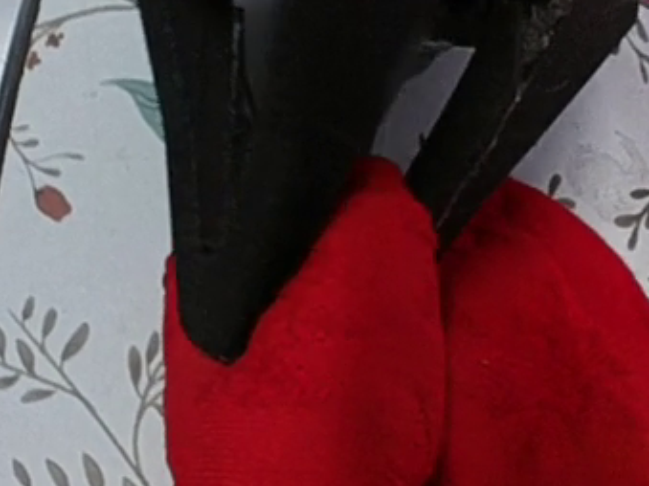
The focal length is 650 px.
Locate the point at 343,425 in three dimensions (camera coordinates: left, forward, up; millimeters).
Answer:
(-2, 77, -22)

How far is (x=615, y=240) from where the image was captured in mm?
134

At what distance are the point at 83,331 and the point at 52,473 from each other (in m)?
0.027

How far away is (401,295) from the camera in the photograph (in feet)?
0.283

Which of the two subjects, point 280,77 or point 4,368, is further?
point 4,368

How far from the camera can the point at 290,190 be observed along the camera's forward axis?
79 mm

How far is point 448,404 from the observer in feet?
0.342

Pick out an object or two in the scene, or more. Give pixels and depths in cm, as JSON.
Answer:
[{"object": "socks", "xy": [552, 398], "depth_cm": 11.0}]

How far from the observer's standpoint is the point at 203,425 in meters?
0.080

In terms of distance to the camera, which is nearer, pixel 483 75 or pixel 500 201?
pixel 483 75

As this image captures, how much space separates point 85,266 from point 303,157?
0.204ft

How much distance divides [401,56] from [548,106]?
3.2 centimetres

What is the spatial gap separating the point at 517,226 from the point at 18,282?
0.315 ft

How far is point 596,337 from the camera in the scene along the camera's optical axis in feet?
0.375

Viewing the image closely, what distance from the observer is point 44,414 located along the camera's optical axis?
11.0cm

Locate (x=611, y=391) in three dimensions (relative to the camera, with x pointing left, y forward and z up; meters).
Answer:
(-0.053, 0.111, -0.028)

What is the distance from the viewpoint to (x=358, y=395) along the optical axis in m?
0.079
